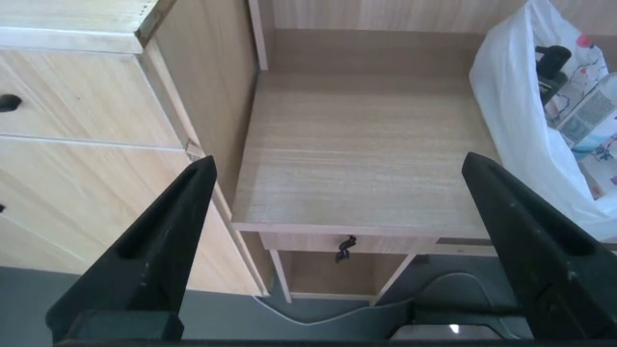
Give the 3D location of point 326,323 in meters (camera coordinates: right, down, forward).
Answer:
(0.065, 0.451, 0.998)

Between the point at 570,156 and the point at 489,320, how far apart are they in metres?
0.85

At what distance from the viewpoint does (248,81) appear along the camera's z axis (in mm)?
560

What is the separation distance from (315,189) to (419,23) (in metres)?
0.45

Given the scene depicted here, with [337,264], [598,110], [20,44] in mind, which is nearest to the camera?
[20,44]

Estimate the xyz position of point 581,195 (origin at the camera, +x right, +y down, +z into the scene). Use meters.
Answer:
(0.299, 0.017, 0.341)

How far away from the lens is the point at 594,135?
40.2cm

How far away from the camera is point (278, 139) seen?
509 mm

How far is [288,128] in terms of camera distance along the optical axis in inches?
20.56

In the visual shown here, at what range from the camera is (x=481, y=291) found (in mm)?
1053

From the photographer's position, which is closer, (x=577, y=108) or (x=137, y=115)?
(x=137, y=115)

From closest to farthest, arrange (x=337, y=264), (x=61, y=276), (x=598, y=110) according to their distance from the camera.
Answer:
(x=598, y=110)
(x=337, y=264)
(x=61, y=276)

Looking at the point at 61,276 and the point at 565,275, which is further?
the point at 61,276

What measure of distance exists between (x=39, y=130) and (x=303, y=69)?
0.41 metres

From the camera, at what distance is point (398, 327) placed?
99.3 centimetres

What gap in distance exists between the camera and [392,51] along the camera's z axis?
636mm

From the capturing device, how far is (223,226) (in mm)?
538

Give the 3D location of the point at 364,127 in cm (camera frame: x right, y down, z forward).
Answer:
(9.8, -8.6, 52.5)

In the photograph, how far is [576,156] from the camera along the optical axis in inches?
17.22

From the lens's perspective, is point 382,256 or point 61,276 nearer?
point 382,256

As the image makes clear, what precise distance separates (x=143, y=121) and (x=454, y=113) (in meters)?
0.48

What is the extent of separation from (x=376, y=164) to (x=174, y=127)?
0.948ft

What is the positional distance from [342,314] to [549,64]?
0.85 metres
